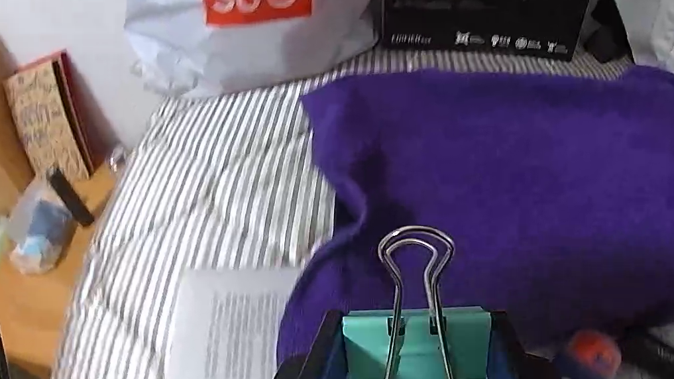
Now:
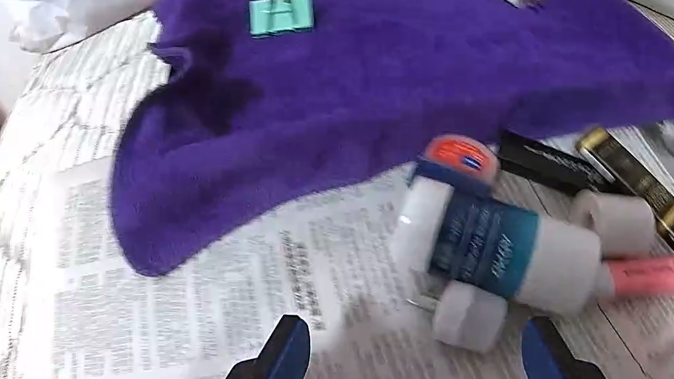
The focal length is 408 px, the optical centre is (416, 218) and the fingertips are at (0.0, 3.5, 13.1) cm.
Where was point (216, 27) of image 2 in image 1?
[373, 142]
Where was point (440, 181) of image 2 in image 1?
out of view
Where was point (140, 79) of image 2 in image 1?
[285, 179]
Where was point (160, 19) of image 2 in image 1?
[310, 115]
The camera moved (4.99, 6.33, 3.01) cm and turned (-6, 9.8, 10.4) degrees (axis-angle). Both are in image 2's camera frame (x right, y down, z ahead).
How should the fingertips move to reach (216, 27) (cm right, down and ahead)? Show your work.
Same point in image 1: (373, 142)
Lens distortion: too large to triangulate
Depth by eye ≈ 23.7 cm
Right of the camera ≈ -14.0 cm
Down from the camera ≈ -13.4 cm
Offset = (right, down, depth) − fingertips = (-14.0, -13.4, 23.7) − (0.0, 3.5, 13.1) = (-14.0, -16.9, 10.6) cm
Between the fingers? no
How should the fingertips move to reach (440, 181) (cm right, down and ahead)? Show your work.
Same point in image 1: out of view, so can't triangulate
Depth by eye ≈ 16.9 cm
Right of the camera = (x − centre x) × depth ÷ focal length = (440 − 416) × 16.9 ÷ 408 = 1.0 cm
Down from the camera = (y − centre y) × depth ÷ focal length = (181 − 218) × 16.9 ÷ 408 = -1.5 cm
Offset = (right, down, depth) − fingertips = (1.0, -1.5, 16.9) − (0.0, 3.5, 13.1) = (1.0, -5.0, 3.8) cm
Between the fingers? no
